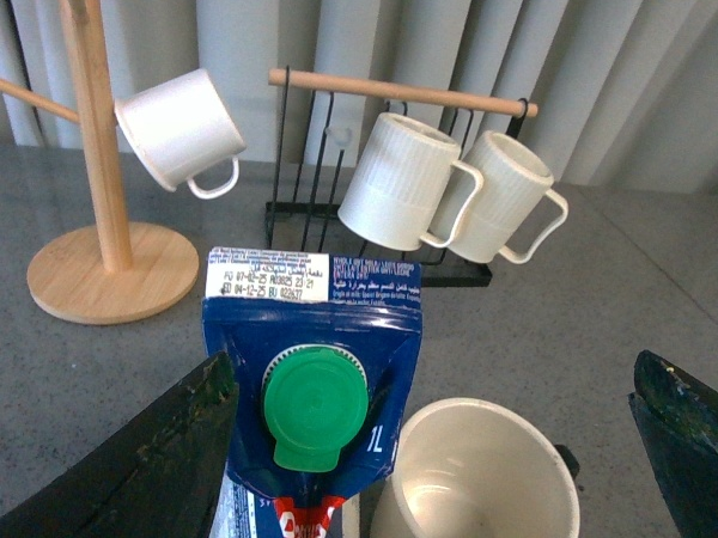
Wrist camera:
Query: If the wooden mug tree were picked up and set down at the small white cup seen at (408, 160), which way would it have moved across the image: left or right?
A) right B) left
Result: A
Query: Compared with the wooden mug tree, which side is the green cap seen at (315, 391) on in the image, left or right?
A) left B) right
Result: B
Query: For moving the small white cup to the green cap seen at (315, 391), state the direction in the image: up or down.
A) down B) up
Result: A
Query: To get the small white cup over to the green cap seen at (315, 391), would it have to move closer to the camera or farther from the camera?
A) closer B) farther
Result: A
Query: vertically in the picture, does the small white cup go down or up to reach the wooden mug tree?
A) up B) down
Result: B
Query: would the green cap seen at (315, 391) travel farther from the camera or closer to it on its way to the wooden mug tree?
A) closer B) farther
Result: B
